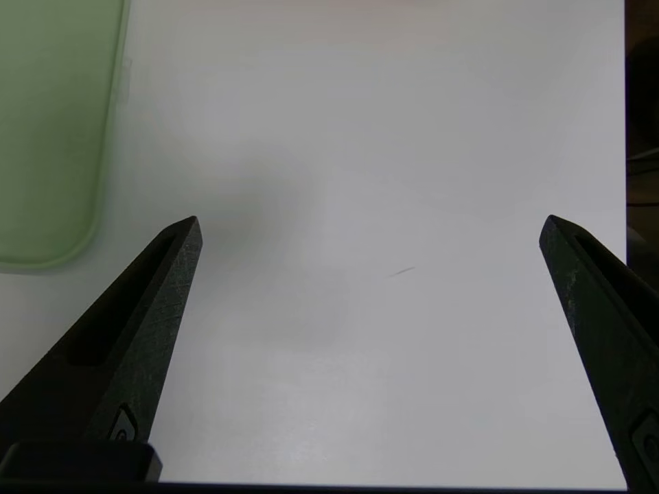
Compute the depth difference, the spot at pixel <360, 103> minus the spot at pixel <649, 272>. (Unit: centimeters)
-106.0 centimeters
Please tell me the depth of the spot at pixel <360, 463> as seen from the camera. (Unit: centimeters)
29.5 centimeters
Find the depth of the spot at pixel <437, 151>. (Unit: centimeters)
33.8 centimeters
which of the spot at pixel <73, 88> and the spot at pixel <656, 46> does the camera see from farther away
the spot at pixel <656, 46>
